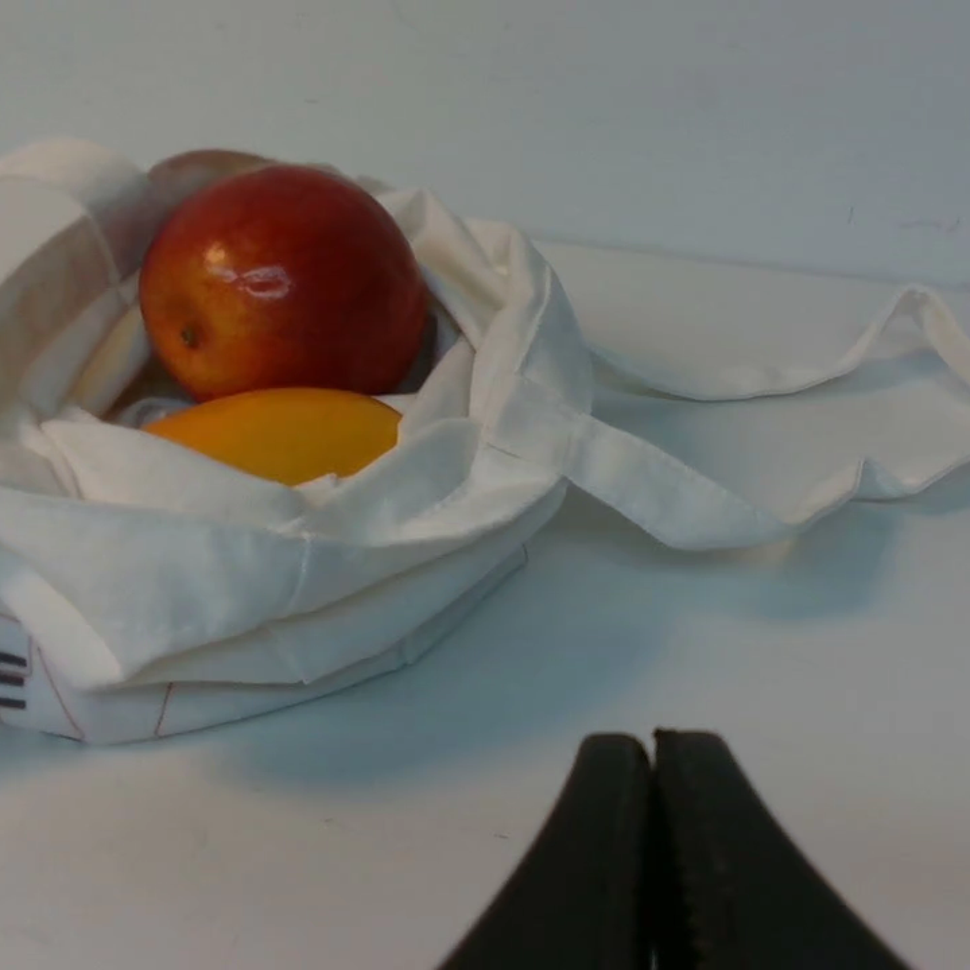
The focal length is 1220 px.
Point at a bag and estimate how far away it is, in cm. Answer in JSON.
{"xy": [171, 594], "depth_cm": 26.6}
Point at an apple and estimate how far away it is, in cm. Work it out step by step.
Location: (284, 298)
Opposite edges: (138, 285), (421, 274)
Size in the image = √((421 - 138)² + (285 - 274)²) = 283 px
Actual size ≈ 8.4 cm
Depth = focal length · actual size / size in the image = 1220 · 8.4 / 283 = 36.2 cm
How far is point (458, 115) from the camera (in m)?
0.566
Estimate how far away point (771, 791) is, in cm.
32.1
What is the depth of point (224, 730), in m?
0.317
